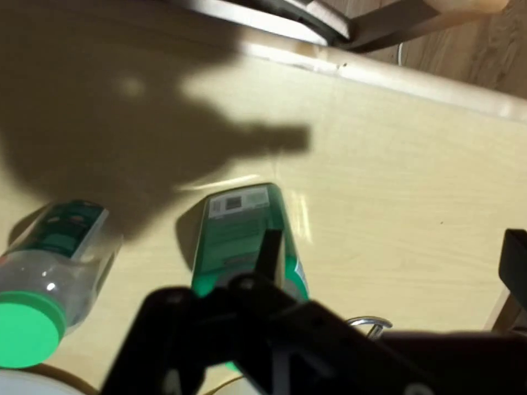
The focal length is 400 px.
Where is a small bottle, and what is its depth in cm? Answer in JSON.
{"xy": [51, 274], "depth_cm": 30.4}
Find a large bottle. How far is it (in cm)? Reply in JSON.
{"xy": [236, 224], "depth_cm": 36.1}
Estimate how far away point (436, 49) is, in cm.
116.7
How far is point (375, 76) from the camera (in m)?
0.42
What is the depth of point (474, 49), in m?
1.19
